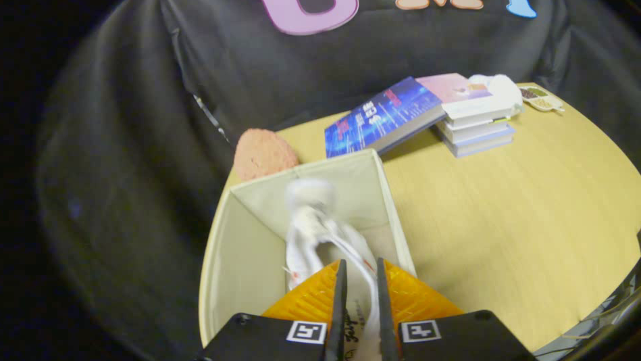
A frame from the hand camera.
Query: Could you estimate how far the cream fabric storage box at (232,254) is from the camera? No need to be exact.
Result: 232 mm.
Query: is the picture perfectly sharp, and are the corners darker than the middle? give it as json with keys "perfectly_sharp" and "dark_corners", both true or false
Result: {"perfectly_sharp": false, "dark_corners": true}
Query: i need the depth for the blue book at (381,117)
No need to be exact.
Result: 414 mm.
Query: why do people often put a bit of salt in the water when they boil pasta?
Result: it seasons the pasta as it cooks so it tastes better.
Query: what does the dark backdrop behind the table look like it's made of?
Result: black fabric
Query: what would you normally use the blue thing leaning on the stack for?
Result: reading
